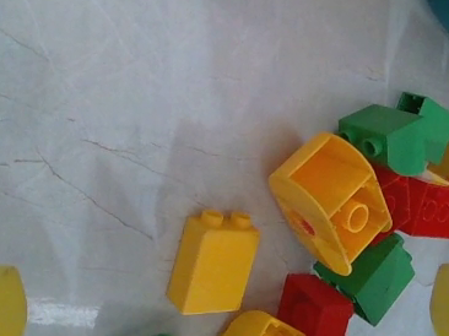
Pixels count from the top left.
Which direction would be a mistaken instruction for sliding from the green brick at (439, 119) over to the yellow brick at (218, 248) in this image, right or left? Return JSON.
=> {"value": "right"}
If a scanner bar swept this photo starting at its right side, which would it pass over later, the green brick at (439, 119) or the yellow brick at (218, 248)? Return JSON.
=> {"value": "the yellow brick"}
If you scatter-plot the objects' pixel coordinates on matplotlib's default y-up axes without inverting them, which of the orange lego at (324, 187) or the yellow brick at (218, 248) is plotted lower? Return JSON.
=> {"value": "the orange lego"}
